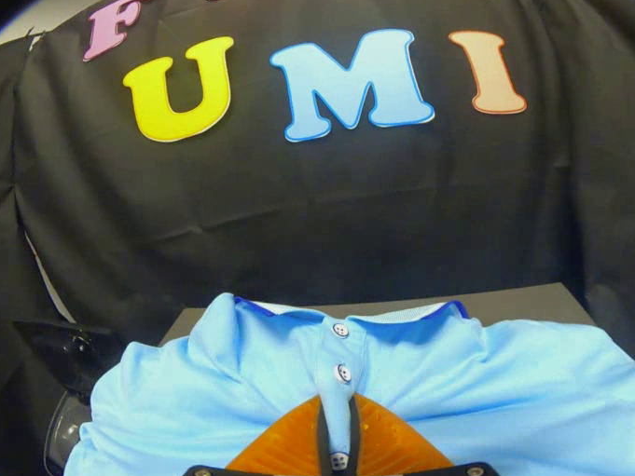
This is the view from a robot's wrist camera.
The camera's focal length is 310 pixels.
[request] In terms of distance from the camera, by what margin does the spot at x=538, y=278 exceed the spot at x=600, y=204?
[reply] 23.0 centimetres
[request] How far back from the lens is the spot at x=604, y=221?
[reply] 48.3 centimetres
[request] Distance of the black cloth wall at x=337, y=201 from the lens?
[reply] 74.3 centimetres
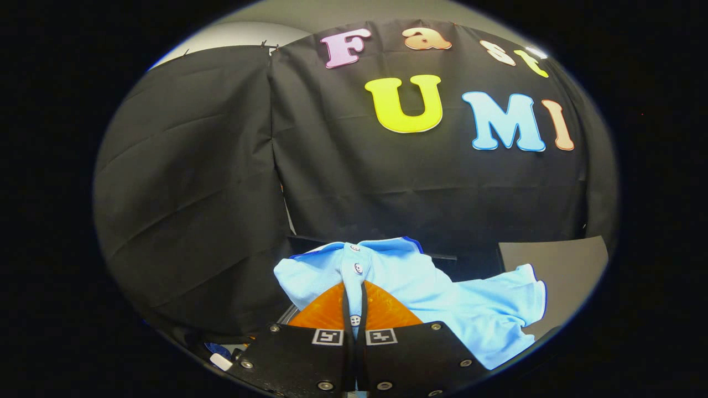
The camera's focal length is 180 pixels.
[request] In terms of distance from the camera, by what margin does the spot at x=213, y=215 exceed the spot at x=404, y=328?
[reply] 48.2 centimetres
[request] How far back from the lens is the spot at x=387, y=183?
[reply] 78.4 centimetres
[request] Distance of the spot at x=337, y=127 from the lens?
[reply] 72.4 centimetres
